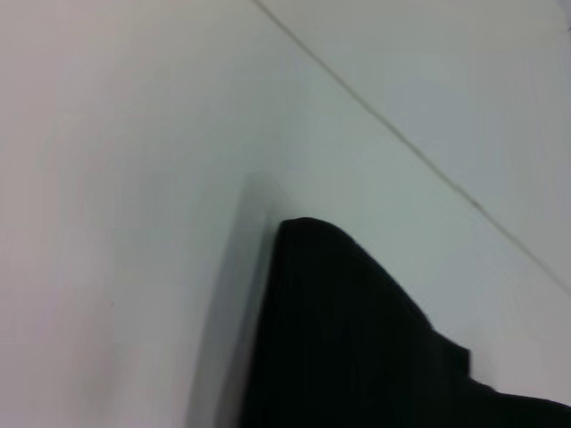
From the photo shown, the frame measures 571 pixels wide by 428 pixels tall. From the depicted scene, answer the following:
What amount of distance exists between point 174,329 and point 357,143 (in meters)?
0.191

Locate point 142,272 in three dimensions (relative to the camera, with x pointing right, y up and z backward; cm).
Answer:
(-5.3, -2.1, -21.1)

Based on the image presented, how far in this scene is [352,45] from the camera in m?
0.374

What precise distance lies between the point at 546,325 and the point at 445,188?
0.776 ft

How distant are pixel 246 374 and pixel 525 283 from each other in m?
0.407

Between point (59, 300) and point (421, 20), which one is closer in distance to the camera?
point (59, 300)

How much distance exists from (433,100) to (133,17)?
0.300 metres

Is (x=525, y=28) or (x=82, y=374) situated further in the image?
(x=525, y=28)

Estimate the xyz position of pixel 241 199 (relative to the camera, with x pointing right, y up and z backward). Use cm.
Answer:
(-1.8, 0.9, -26.1)

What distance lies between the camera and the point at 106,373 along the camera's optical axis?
19.2 cm

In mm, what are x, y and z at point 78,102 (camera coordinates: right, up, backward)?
(-75, 43, -204)

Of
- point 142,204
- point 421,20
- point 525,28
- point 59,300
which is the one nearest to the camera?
point 59,300

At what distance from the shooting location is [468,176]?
491 millimetres

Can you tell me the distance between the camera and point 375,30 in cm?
40.2

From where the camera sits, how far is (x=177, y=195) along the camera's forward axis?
232 mm

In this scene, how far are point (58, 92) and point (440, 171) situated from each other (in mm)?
326

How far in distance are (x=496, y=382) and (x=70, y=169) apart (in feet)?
1.252

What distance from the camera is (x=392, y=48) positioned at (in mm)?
420

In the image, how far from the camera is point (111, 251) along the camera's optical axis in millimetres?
203

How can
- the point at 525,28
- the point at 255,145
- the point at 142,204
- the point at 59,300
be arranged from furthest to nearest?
the point at 525,28 → the point at 255,145 → the point at 142,204 → the point at 59,300

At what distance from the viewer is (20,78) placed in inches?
7.43

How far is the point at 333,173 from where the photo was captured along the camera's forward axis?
32.6 cm

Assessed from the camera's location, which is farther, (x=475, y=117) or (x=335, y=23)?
(x=475, y=117)
